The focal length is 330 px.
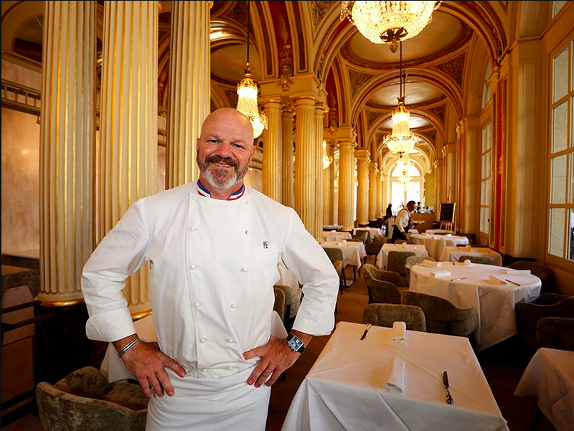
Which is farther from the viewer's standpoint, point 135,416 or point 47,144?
point 47,144

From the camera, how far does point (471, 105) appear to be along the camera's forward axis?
379 inches

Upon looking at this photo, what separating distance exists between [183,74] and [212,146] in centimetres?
213

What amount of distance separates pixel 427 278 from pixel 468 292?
42cm

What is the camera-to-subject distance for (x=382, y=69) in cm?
1105

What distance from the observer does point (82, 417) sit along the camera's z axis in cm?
133

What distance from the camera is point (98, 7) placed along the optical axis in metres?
6.65

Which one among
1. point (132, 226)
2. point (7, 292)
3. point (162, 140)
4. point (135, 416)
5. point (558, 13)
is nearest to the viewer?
point (132, 226)

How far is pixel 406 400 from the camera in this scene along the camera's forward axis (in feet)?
4.52

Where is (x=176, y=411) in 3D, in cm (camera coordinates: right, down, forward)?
(-40, 70, 116)

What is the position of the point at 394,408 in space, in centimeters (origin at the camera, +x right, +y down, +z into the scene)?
(46, 83, 140)

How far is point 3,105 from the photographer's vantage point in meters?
5.89

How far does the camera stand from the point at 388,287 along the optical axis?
10.9 ft

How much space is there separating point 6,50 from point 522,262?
9320mm

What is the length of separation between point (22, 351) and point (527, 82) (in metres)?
7.46

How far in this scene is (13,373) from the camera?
293 centimetres

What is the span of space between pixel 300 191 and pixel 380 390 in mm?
6198

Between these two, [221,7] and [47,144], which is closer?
[47,144]

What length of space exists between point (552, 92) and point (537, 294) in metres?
3.15

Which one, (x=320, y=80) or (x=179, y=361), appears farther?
(x=320, y=80)

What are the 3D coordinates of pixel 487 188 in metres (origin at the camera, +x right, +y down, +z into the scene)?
(5.22, -0.71, 8.48)

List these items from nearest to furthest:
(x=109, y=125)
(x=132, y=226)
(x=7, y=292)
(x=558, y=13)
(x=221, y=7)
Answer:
1. (x=132, y=226)
2. (x=109, y=125)
3. (x=7, y=292)
4. (x=558, y=13)
5. (x=221, y=7)

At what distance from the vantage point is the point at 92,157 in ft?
9.36
